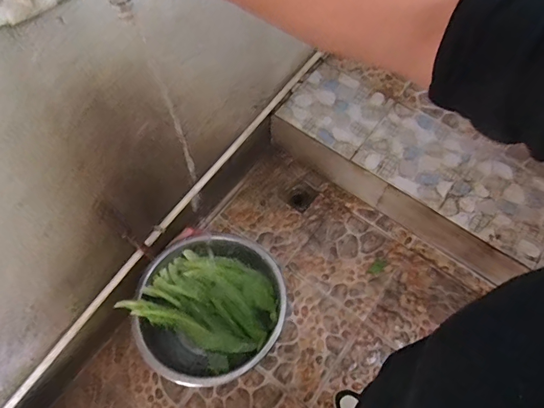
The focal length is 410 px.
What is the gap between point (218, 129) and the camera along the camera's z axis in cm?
108.6

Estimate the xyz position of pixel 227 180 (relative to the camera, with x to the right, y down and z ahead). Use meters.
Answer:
(-0.152, -0.080, 1.397)

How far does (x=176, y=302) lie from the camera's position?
974mm

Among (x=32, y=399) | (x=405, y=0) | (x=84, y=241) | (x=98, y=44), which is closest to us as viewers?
(x=405, y=0)

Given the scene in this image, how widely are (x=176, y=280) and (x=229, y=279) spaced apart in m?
0.132

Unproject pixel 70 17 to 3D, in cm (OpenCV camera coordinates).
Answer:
(-28.1, -26.1, 57.0)

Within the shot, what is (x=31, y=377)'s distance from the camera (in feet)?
3.306

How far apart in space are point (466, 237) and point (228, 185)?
0.764 metres

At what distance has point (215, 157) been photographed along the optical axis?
1.146 m

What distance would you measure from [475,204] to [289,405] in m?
0.788

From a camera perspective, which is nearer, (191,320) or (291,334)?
(191,320)

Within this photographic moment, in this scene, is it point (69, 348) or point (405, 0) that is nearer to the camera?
point (405, 0)

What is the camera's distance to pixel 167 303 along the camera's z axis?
96.6 cm

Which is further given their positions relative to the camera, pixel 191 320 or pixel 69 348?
pixel 69 348

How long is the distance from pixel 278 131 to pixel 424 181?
50.7 centimetres

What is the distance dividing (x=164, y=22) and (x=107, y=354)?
0.960 meters

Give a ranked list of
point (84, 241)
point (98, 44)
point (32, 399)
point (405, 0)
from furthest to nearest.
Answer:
point (32, 399), point (84, 241), point (98, 44), point (405, 0)

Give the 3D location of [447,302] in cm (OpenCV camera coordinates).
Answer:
(54.9, 30.8, 127.7)

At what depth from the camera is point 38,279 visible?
2.796ft

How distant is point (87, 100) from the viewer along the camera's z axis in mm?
695

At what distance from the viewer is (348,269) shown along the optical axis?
4.369 ft

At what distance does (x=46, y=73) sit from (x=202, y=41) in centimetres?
33.1

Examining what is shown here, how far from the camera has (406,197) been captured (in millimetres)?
1235
